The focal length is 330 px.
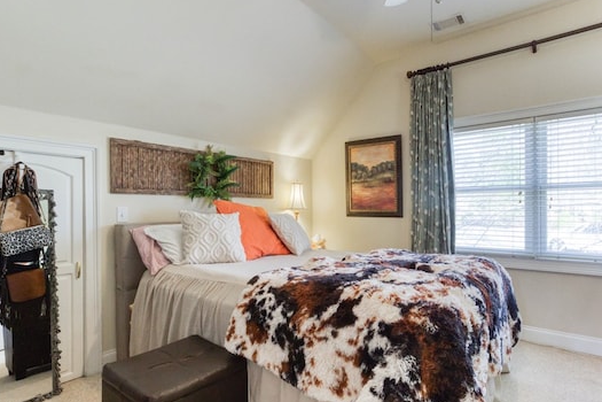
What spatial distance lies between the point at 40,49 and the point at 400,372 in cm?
262

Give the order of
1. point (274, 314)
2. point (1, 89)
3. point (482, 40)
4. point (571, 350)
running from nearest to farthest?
point (274, 314)
point (1, 89)
point (571, 350)
point (482, 40)

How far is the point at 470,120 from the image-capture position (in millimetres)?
3223

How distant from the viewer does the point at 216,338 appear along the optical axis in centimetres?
183

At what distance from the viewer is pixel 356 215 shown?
4062 millimetres

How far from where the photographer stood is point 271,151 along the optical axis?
4.02 m

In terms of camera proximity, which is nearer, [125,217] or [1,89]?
[1,89]

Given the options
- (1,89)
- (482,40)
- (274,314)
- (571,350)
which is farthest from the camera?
(482,40)

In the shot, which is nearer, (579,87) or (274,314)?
(274,314)

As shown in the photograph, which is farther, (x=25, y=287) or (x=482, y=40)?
(x=482, y=40)

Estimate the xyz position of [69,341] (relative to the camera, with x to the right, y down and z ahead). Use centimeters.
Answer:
(-163, 100, 245)

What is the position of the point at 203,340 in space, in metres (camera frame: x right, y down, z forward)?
(-0.52, 0.75, 1.80)

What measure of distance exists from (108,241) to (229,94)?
5.25 feet

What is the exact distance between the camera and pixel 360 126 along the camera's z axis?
13.4 feet

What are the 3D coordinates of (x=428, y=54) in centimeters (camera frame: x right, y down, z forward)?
(138, -157, 351)

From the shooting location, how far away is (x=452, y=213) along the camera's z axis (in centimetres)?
319

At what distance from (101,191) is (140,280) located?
2.42 feet

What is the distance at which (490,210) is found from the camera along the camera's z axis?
3139mm

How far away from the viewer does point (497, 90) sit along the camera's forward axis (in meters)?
3.08

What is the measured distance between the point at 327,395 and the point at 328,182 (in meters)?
3.29

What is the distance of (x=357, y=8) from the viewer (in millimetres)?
2889

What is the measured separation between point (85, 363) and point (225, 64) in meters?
2.53

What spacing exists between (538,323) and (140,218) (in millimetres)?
3619
